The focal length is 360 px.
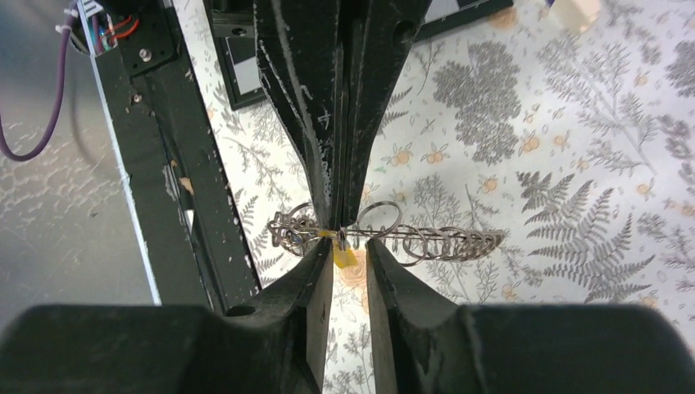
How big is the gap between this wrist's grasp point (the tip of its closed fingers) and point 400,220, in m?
0.232

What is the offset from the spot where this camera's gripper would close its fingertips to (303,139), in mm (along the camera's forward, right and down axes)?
(6, -20, -45)

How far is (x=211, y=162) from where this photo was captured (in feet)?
1.369

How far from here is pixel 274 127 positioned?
40.8 cm

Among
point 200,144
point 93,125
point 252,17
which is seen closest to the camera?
point 252,17

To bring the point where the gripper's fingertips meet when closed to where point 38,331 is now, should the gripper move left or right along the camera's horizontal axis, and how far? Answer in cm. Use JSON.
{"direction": "left", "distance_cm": 2.8}

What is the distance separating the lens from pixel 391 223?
1.236ft

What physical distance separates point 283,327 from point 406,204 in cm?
32.3

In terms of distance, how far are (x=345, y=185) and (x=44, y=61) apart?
0.559m

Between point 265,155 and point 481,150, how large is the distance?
0.237 metres

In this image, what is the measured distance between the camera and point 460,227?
36.3cm

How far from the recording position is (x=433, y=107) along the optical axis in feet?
1.244

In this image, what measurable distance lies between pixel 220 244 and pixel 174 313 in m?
0.398

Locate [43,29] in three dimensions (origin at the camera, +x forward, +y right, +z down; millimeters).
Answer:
(477, -418, -232)

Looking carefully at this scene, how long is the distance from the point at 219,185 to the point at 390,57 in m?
0.344

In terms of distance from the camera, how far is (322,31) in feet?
0.335

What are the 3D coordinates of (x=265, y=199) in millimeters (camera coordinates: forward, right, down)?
(403, -97, -1)

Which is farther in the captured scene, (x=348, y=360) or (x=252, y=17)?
(x=348, y=360)

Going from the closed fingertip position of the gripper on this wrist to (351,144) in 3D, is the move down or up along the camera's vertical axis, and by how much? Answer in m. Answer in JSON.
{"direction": "up", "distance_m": 0.039}

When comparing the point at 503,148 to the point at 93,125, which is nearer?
the point at 503,148

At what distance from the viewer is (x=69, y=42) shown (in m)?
0.468

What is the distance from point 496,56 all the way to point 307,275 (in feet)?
1.190

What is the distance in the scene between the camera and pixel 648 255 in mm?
333

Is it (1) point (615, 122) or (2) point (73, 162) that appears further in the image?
(2) point (73, 162)

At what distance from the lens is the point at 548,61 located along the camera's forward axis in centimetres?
36.3

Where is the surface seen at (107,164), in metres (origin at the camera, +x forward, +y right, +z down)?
(0.440, -0.305, -0.046)

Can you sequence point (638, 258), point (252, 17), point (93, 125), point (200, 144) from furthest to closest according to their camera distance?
1. point (93, 125)
2. point (200, 144)
3. point (638, 258)
4. point (252, 17)
